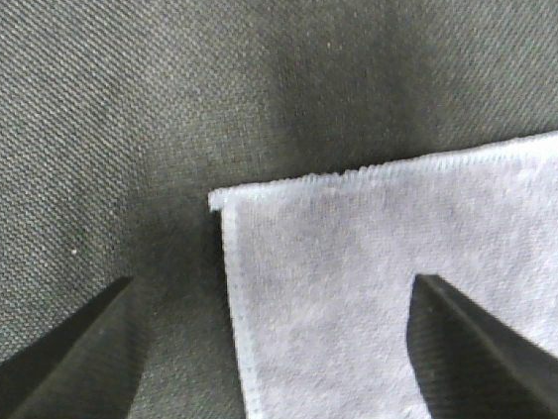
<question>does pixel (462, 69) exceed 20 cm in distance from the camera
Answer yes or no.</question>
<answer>no</answer>
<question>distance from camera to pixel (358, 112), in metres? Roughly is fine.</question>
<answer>Estimated at 0.16 m.</answer>
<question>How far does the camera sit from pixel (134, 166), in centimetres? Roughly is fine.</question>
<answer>Close to 15 cm.</answer>
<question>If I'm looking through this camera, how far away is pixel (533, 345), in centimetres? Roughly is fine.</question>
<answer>The camera is 9 cm from pixel (533, 345).</answer>
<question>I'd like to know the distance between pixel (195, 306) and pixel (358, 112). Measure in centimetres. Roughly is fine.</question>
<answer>The distance is about 8 cm.</answer>
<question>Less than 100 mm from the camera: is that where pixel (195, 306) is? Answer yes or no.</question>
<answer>no</answer>
